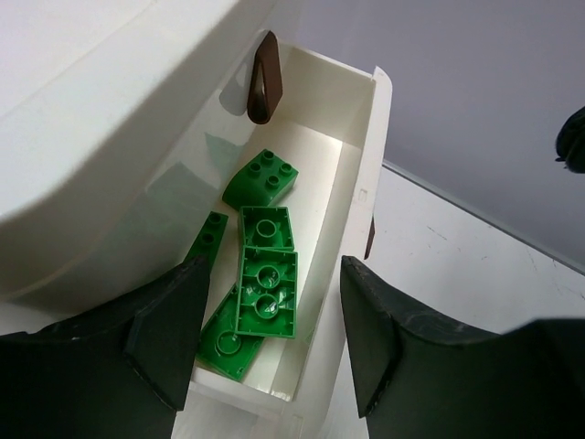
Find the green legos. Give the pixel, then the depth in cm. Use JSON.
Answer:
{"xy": [267, 291], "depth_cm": 19.9}

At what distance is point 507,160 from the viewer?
421 mm

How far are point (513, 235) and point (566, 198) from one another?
6.9cm

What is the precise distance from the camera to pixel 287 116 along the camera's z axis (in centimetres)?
31.8

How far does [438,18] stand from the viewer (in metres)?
0.362

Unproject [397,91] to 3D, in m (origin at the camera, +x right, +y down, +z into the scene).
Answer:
(0.135, -0.158, 0.431)

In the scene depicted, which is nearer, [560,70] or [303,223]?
[303,223]

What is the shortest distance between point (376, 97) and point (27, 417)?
26.1 centimetres

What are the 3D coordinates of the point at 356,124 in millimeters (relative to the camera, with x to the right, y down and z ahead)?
(58, -79, 289)

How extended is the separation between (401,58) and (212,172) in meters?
0.346

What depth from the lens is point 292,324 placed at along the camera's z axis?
0.630 feet

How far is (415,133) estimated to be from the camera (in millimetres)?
453

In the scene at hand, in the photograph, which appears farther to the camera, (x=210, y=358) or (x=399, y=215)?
(x=399, y=215)

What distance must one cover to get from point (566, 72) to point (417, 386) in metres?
0.413

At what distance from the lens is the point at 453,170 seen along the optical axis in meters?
0.461

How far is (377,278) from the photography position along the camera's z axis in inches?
4.49

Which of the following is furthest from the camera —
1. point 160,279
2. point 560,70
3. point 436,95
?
point 436,95

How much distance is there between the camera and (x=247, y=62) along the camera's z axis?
5.53 inches
